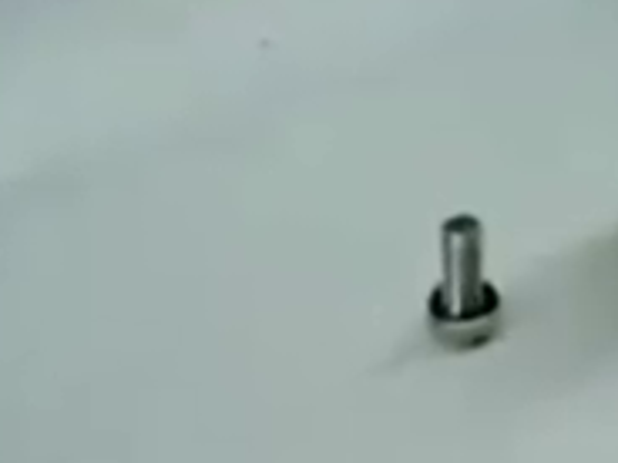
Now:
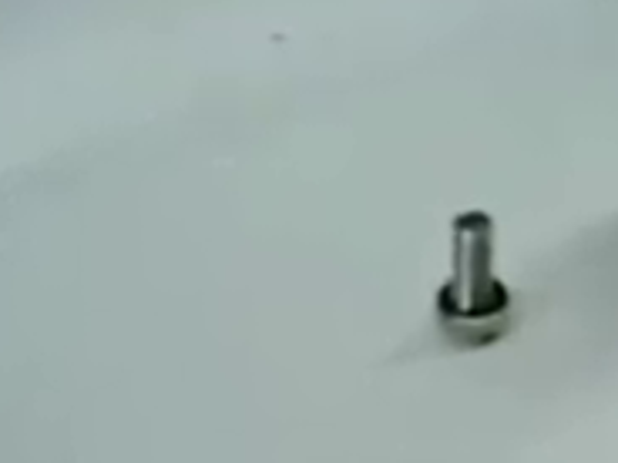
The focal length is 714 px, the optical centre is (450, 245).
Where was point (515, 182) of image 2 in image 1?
[502, 190]
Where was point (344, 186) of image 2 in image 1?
[334, 191]
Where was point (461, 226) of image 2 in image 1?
[450, 230]
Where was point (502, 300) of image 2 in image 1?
[492, 303]
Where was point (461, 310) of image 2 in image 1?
[452, 314]
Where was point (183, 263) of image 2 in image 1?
[175, 271]
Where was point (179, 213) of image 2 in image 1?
[171, 220]
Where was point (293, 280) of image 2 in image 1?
[285, 286]
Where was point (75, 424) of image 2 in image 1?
[70, 434]
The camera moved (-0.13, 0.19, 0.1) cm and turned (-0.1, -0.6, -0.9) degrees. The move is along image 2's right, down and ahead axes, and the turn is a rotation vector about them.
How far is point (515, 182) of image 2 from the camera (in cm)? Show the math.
In image 1: (502, 190)
Lens distortion: small
Corrected for the turn = (502, 190) rotated by (0.1, 0.6, 0.9) degrees = (510, 190)
Disparity in y = 190 - 182 = 8 px, too small to triangulate
Depth by eye ~ 45.5 cm
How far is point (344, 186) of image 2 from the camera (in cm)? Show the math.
In image 1: (334, 191)
Lens distortion: small
Corrected for the turn = (334, 191) rotated by (0.1, 0.6, 0.9) degrees = (343, 188)
Disparity in y = 188 - 186 = 2 px, too small to triangulate
Depth by eye ~ 45.4 cm
